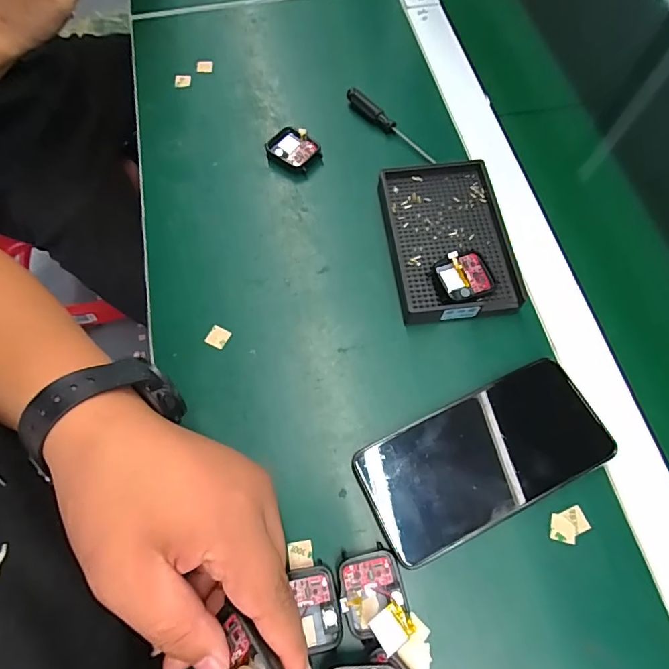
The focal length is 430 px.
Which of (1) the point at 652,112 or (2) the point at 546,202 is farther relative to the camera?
(2) the point at 546,202

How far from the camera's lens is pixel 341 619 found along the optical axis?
25.5 centimetres

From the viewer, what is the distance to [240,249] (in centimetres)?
36.3

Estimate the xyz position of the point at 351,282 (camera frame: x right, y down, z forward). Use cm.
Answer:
(1.4, -4.2, 35.0)

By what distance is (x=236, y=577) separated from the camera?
17.6 cm

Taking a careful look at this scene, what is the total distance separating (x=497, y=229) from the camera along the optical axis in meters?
0.354

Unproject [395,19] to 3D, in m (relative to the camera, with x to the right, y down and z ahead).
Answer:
(0.068, -0.352, 0.481)

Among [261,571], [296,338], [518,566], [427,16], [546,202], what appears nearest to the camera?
[261,571]

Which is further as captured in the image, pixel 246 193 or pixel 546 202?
pixel 546 202

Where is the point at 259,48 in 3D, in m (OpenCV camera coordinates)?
(-0.080, -0.304, 0.460)

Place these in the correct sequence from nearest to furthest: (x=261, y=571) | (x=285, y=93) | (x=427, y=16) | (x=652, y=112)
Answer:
(x=261, y=571)
(x=285, y=93)
(x=427, y=16)
(x=652, y=112)

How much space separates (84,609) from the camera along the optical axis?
0.804ft

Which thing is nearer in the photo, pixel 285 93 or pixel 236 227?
pixel 236 227

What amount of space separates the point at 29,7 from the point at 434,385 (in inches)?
19.93

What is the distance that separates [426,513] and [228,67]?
18.03 inches

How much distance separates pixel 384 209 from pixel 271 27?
0.275 m

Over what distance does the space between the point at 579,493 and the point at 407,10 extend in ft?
1.676

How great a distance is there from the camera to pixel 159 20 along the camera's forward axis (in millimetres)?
479

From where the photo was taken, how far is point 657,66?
687 mm

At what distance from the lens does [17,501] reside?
0.741ft

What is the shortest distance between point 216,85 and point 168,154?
0.318ft

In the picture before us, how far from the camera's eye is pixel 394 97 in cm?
47.4

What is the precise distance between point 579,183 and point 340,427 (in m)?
0.874
